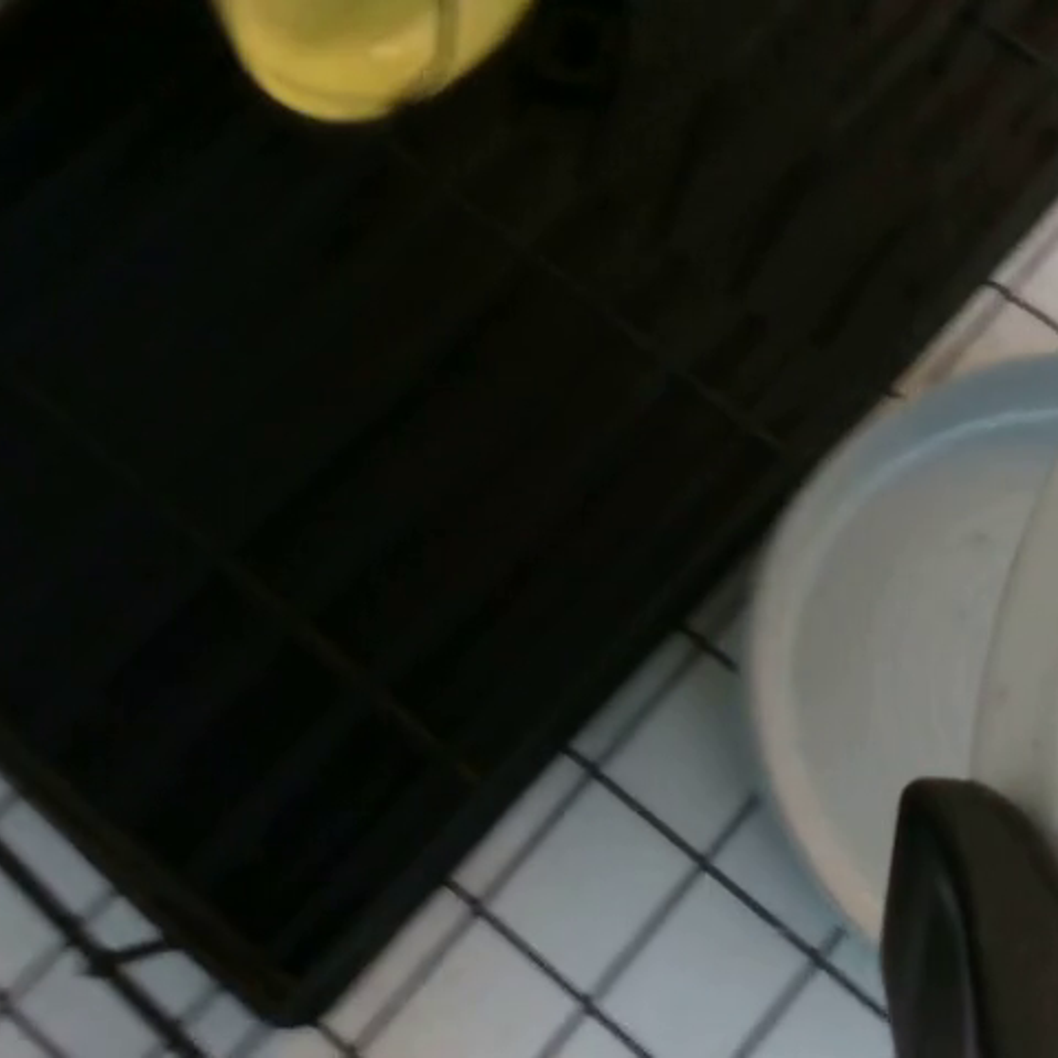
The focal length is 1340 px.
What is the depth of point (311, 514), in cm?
39.1
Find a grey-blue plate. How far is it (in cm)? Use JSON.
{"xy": [869, 662], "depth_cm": 37.3}
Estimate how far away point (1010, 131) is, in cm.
42.5
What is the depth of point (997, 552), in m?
0.382
